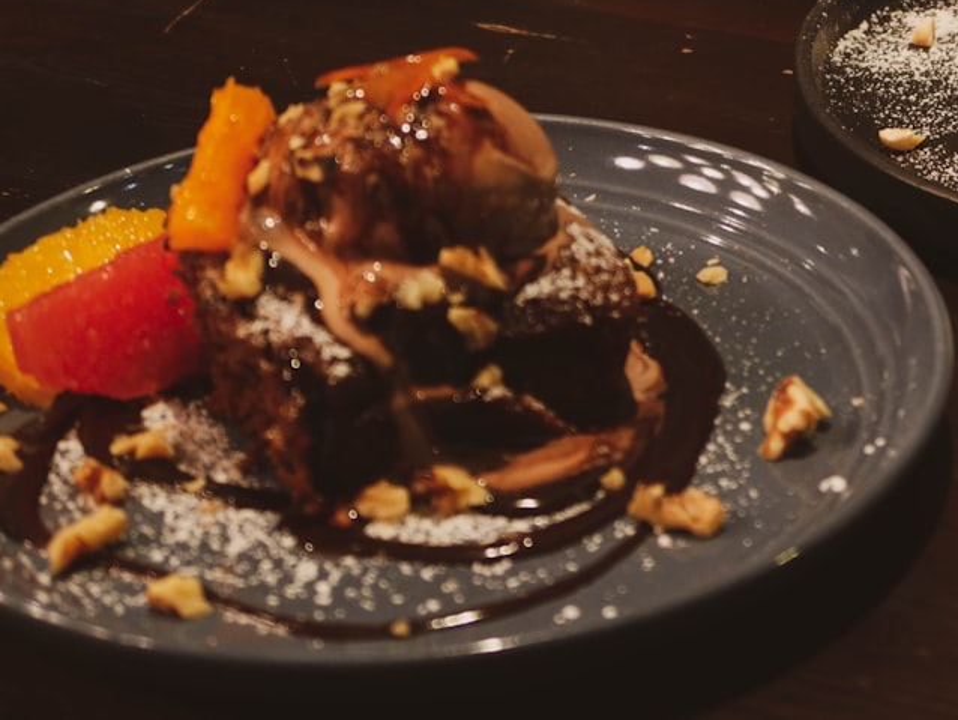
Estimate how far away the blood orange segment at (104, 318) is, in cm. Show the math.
Edge pixels: (23, 373), (187, 288)
Real size ≈ 3.6 cm
Apparent size = sqrt((187 - 23)^2 + (373 - 288)^2) = 185 px
Focal length ≈ 3870 px
Distance from the camera = focal length * real size / apparent size = 3870 * 3.6 / 185 = 75.3 cm
